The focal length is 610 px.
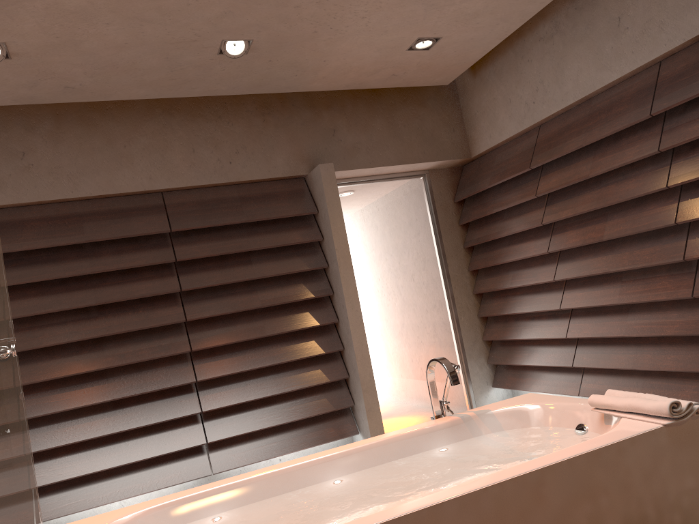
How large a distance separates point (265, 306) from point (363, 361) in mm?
730

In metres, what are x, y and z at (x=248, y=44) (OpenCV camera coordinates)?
(-0.54, -1.16, 3.22)

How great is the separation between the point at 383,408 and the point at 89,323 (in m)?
2.15

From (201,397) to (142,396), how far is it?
0.35 m

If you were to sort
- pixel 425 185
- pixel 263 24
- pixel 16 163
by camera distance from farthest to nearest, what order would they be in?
1. pixel 425 185
2. pixel 16 163
3. pixel 263 24

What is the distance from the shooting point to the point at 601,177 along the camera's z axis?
3592 mm

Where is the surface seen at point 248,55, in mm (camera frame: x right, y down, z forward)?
(-558, -1137, 3333)

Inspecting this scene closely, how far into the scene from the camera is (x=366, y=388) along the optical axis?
3.91m

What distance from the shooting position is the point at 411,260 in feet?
15.6

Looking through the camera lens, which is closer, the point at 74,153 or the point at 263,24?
the point at 263,24

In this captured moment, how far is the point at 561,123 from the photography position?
3.86 m

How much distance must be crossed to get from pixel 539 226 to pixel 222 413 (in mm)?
2446

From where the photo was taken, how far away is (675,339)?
10.7ft

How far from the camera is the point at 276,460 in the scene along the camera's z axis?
399cm

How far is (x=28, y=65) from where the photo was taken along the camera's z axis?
2984 mm

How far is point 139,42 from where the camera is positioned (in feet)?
9.72

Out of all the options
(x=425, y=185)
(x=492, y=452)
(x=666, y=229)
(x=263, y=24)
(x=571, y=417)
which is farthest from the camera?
(x=425, y=185)

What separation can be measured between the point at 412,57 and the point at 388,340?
2042 millimetres

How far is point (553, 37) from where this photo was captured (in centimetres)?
374

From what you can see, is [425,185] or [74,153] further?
[425,185]

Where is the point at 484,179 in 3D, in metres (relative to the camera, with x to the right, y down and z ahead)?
(1.02, -0.62, 4.56)

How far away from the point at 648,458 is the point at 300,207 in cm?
278
